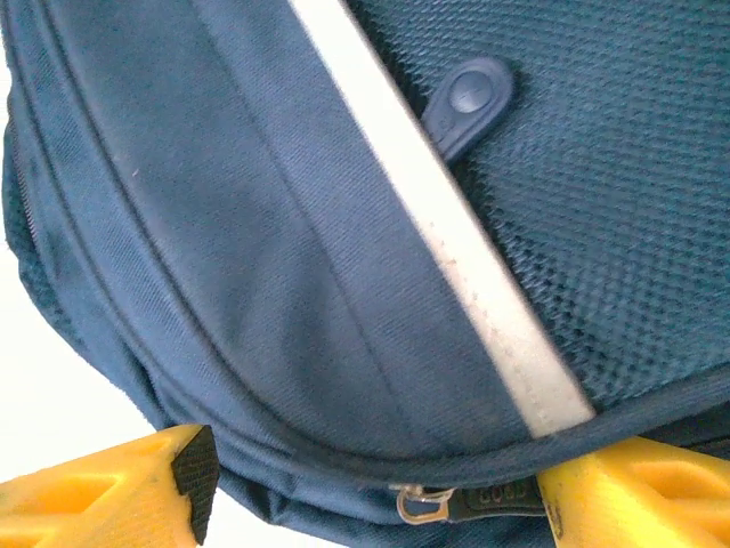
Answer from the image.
1. From this vantage point, how far off is the spot at (178, 496)? No need to be exact.
That's 77 mm.
2. Work out how far the spot at (199, 31) is from the camera's viewpoint. No need to be exact.
Maybe 103 mm.
3. Depth to the spot at (671, 174), please. No need to be exact.
69 mm or so.
4. What is the distance between the spot at (364, 297) and the spot at (178, 496), measured point to point? No need to be exact.
About 48 mm, straight-line.
5. Measure the spot at (600, 293) to the spot at (6, 276), straight line. No need to be exact.
Around 303 mm, point to point.
6. Estimate the real-world distance between the spot at (671, 174) and the spot at (199, 31). No need to be exact.
Around 102 mm, point to point.
